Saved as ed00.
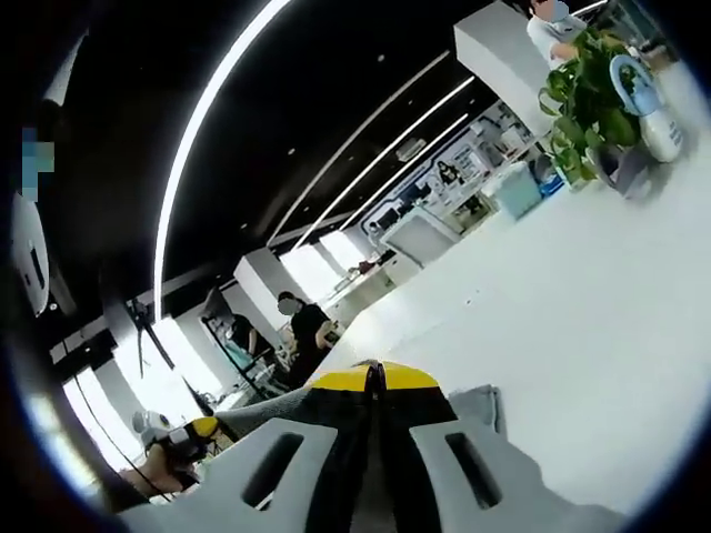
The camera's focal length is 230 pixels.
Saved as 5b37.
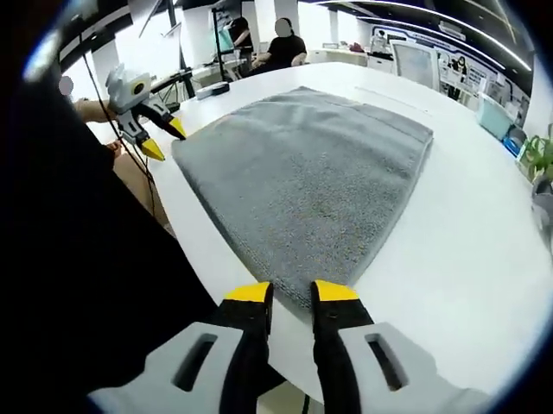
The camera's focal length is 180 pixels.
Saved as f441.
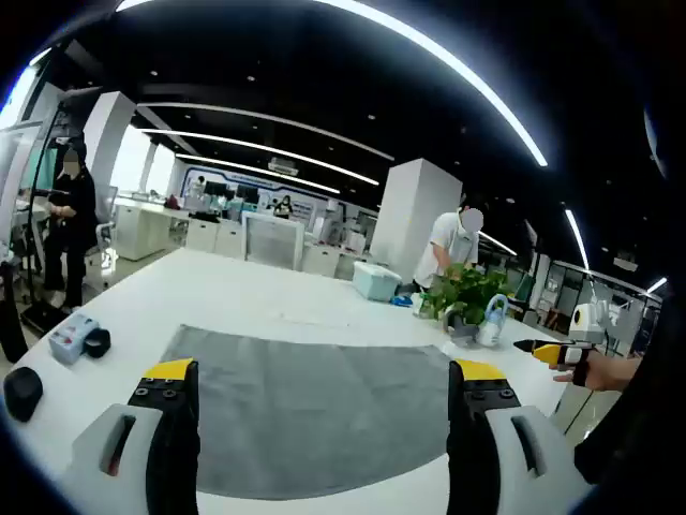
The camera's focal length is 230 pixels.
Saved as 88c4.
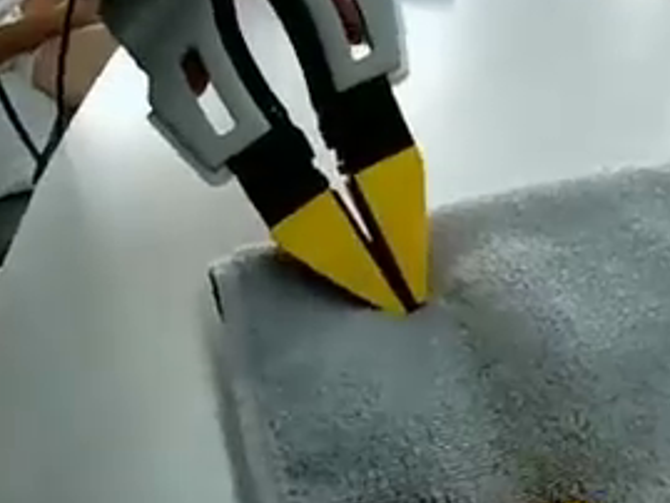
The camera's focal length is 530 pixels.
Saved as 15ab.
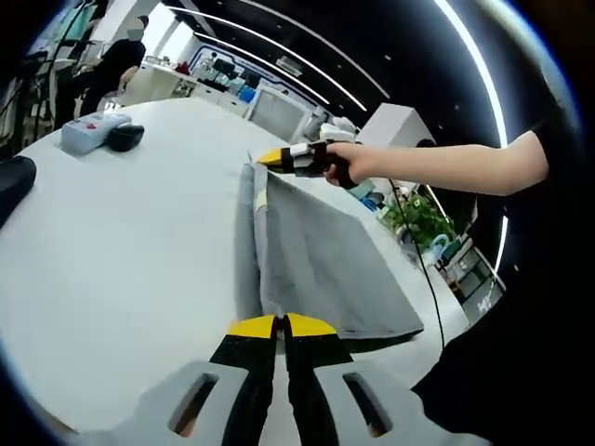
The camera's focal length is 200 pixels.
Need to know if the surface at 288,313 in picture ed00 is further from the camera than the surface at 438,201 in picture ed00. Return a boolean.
false
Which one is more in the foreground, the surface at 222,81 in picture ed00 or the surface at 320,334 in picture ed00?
Between the surface at 222,81 in picture ed00 and the surface at 320,334 in picture ed00, the one closer to the camera is the surface at 222,81 in picture ed00.
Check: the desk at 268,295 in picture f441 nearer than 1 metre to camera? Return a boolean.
true
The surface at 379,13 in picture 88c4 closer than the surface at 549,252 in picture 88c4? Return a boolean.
true
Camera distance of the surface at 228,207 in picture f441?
The picture puts the surface at 228,207 in picture f441 at a depth of 5.21 metres.
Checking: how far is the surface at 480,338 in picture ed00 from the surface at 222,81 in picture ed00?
The Euclidean distance from the surface at 480,338 in picture ed00 to the surface at 222,81 in picture ed00 measures 1.98 metres.
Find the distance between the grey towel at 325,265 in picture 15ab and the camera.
Relative to the camera, the grey towel at 325,265 in picture 15ab sits at a depth of 0.25 metres.
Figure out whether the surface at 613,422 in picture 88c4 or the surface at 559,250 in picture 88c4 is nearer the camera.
Of the surface at 559,250 in picture 88c4 and the surface at 613,422 in picture 88c4, the one in front from the camera's view is the surface at 613,422 in picture 88c4.
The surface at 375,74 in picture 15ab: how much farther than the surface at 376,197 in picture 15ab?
The difference in camera distance, the surface at 375,74 in picture 15ab minus the surface at 376,197 in picture 15ab, is 1.70 metres.
